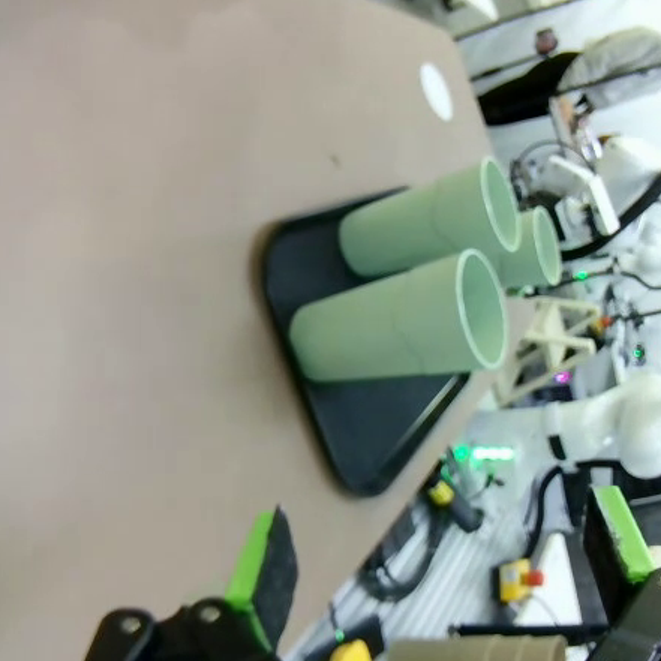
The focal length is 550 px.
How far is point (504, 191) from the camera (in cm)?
50.6
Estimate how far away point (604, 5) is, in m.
2.37
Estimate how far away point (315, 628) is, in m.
0.59
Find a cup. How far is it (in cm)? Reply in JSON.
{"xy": [430, 320], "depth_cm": 36.7}
